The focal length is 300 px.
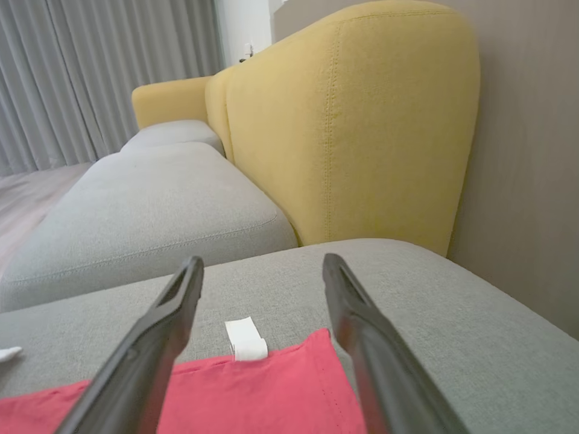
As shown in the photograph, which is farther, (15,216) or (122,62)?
(122,62)

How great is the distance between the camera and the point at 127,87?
9.749 ft

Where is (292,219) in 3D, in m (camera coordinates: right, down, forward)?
(0.005, 0.005, 0.638)

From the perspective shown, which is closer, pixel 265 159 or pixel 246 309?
pixel 246 309

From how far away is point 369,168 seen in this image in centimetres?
50.7

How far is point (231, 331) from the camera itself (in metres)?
0.249

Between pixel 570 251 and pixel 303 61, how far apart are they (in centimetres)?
50.5

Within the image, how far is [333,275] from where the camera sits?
98 millimetres

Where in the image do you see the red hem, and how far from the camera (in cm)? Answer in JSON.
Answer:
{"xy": [259, 392], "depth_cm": 18.9}

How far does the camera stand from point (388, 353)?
0.227 feet

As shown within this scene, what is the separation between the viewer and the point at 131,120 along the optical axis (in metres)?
3.086

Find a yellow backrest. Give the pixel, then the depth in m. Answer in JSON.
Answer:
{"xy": [350, 120], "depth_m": 0.475}

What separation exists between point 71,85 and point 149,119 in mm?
1145

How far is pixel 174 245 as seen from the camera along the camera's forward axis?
510 mm

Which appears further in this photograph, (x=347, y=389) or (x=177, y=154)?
(x=177, y=154)

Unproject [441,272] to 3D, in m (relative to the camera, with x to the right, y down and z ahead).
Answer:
(0.172, 0.064, 0.349)

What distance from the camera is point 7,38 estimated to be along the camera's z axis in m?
2.492

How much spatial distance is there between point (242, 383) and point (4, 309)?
0.495 m

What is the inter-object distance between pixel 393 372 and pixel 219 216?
0.533 metres
